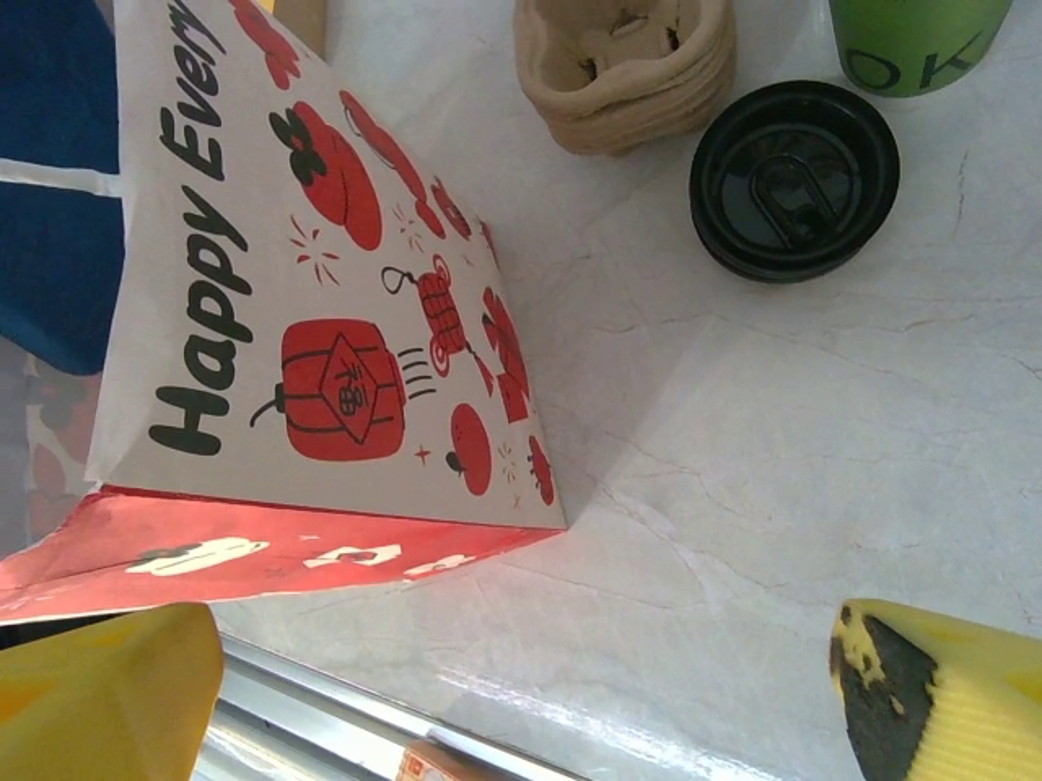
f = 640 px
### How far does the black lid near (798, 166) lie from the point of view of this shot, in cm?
31.1cm.

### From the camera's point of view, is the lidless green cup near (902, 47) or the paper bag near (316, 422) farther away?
The lidless green cup.

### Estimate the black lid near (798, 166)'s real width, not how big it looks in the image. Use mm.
90mm.

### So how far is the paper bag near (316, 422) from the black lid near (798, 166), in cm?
26.4cm.

